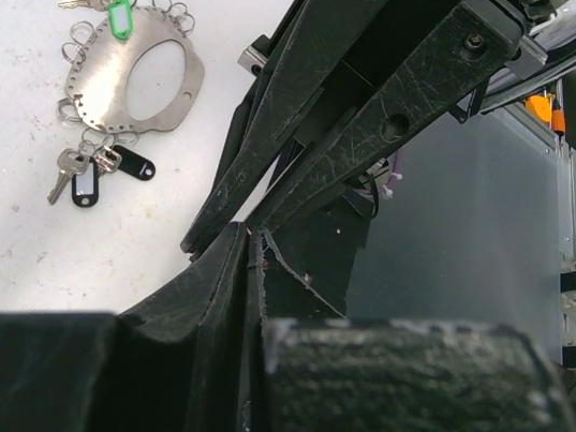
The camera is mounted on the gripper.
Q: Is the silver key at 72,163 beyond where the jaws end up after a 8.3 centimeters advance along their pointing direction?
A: Yes.
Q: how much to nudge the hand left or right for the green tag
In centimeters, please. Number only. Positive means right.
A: -14.7
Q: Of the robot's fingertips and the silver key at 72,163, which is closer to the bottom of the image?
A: The robot's fingertips.
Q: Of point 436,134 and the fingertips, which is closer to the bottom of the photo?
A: The fingertips.
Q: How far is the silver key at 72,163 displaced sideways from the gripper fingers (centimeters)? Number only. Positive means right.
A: -16.5
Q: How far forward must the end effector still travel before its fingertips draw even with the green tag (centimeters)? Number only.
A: 35.5
